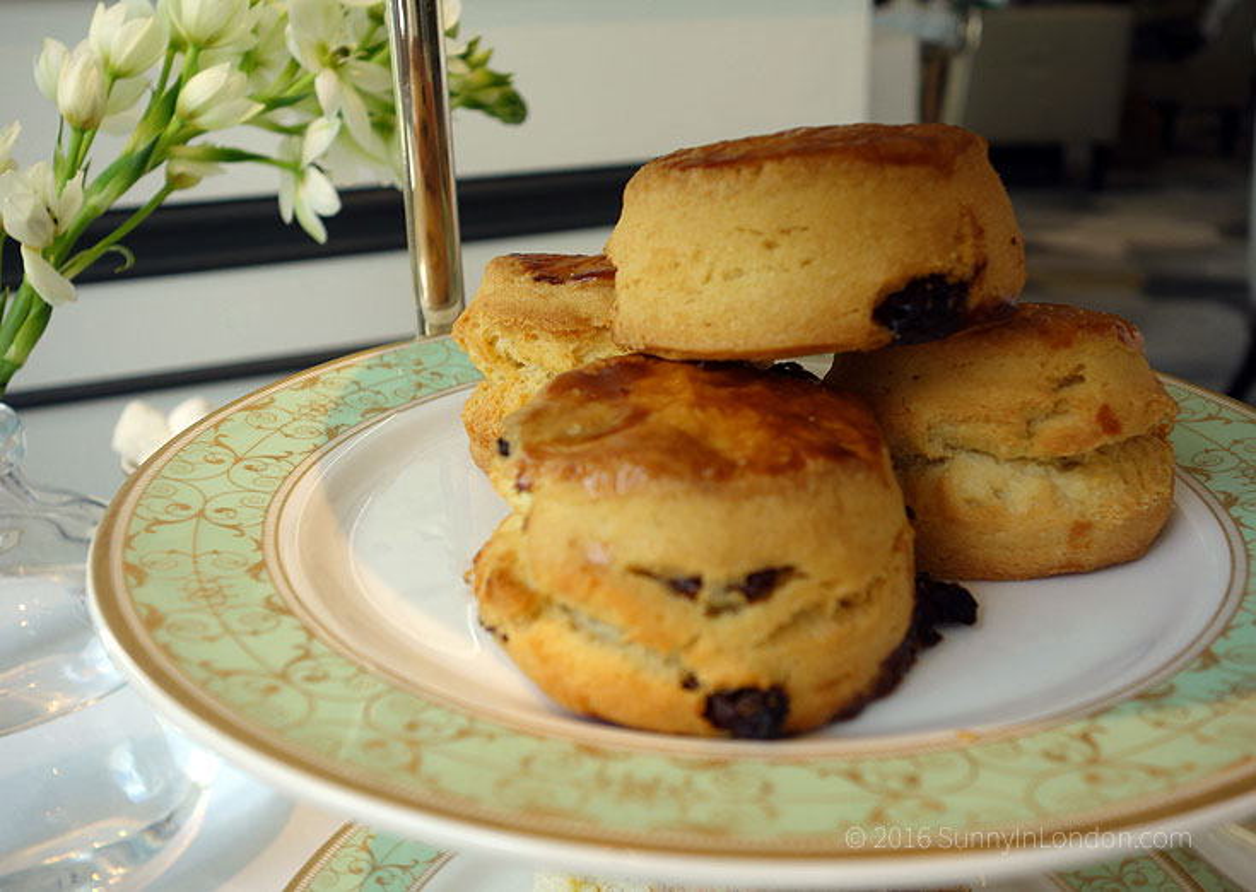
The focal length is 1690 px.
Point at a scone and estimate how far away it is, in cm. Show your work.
Pixel: (699, 549)
Edge pixels: (498, 487), (911, 600)
Span in pixels = sqrt((911 - 498)^2 + (600 - 487)^2) = 428 px
True span: about 5.7 cm
Depth = focal length * true span / span in pixels = 1690 * 5.7 / 428 = 22.5 cm
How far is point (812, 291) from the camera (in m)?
0.247
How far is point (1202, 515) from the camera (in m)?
0.273
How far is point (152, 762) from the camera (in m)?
0.304
